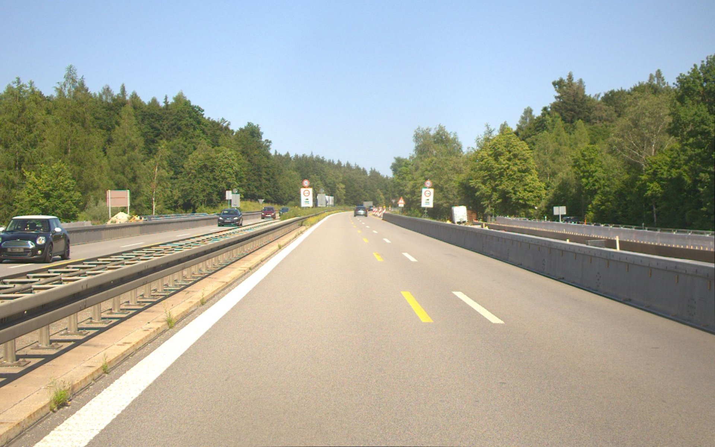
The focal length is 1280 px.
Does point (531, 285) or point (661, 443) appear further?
point (531, 285)

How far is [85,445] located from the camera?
7.79m

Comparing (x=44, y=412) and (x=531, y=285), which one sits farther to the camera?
(x=531, y=285)

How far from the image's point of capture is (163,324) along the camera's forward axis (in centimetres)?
1449

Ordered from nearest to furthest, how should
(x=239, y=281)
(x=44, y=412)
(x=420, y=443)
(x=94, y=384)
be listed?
1. (x=420, y=443)
2. (x=44, y=412)
3. (x=94, y=384)
4. (x=239, y=281)

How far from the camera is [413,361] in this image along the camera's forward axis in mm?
12046

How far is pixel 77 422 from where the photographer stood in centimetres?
854

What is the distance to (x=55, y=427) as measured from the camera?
8.30 m

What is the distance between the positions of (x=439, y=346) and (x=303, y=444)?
5571 mm

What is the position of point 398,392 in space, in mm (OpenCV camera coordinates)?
(345, 1370, 10146)

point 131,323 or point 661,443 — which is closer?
point 661,443

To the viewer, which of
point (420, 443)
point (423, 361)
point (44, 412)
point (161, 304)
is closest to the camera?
point (420, 443)

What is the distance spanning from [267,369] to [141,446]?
11.8ft

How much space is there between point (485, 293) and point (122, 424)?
13.6 m

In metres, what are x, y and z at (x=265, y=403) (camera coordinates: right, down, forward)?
(-0.67, 1.37, 9.54)

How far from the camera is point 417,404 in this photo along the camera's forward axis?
9.55 meters

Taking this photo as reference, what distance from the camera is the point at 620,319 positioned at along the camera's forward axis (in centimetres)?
1694

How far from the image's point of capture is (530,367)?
38.5 feet

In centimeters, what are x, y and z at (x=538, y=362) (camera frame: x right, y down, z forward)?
(175, 136, 1221)

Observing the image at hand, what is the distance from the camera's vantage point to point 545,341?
14.0 metres

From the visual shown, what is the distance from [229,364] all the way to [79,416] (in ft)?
9.90

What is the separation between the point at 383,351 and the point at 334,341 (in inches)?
40.3

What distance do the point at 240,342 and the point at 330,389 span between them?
3.37 metres
